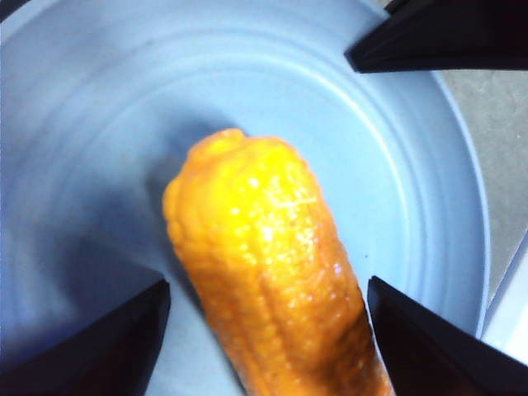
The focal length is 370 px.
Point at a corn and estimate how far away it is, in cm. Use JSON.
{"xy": [268, 271], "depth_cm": 9.7}
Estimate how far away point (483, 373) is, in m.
0.070
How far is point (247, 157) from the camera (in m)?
0.100
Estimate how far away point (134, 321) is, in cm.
9.6
